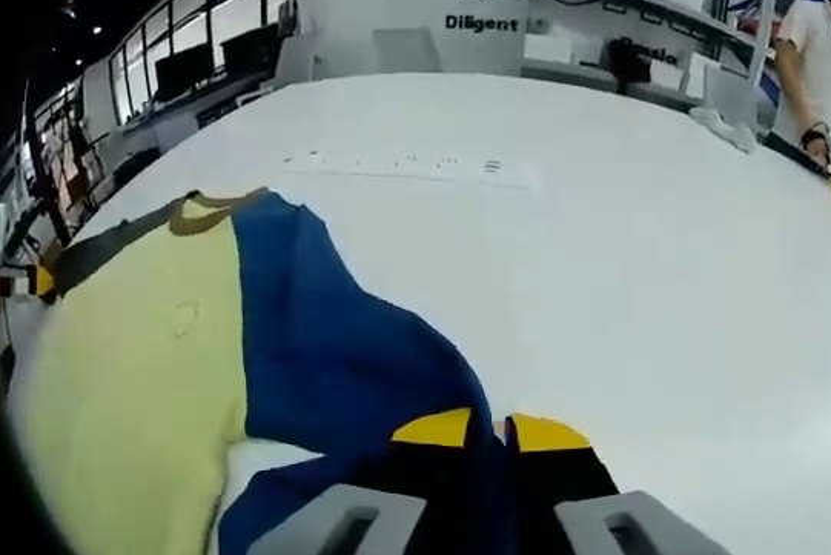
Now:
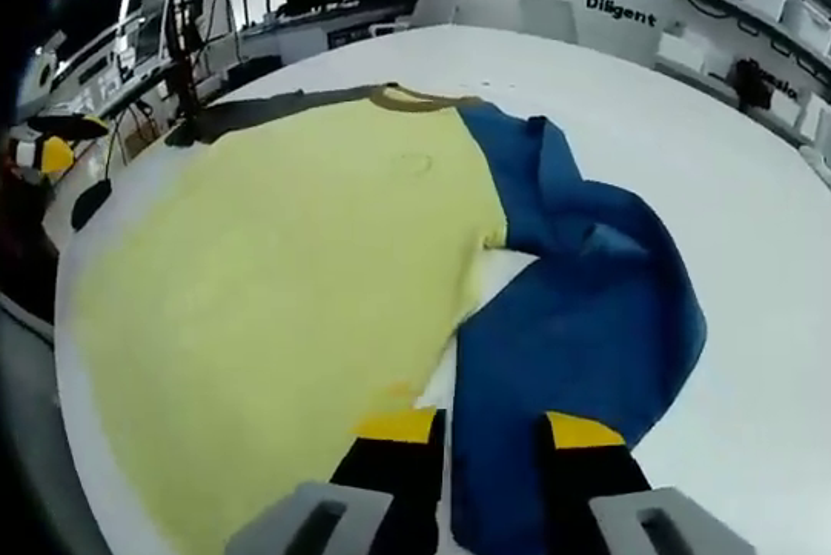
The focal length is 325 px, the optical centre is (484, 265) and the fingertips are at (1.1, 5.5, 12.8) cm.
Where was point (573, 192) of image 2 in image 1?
[329, 320]
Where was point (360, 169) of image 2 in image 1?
[142, 337]
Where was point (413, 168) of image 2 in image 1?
[182, 324]
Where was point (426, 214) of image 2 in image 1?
[182, 397]
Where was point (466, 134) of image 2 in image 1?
[234, 255]
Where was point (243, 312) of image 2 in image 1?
out of view
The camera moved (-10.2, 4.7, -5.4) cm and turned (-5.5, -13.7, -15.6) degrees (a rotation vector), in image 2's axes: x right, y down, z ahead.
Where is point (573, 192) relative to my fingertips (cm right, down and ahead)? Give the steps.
Match in image 1: (329, 320)
Lens distortion: too large to triangulate
Depth ≈ 20.4 cm
Right of the camera ≈ 5.9 cm
Down from the camera ≈ -4.7 cm
Offset = (right, down, depth) - fingertips = (5.9, -4.7, 20.4) - (1.1, 5.5, 12.8) = (4.8, -10.2, 7.6) cm
Would the fingertips close on that exact spot? no
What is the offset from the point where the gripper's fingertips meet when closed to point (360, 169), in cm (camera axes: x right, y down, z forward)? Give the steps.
Match in image 1: (142, 337)
Lens distortion: too large to triangulate
Depth ≈ 22.4 cm
Right of the camera ≈ -9.3 cm
Down from the camera ≈ -7.2 cm
Offset = (right, down, depth) - fingertips = (-9.3, -7.2, 22.4) - (1.1, 5.5, 12.8) = (-10.4, -12.7, 9.6) cm
Would the fingertips close on that exact spot? no
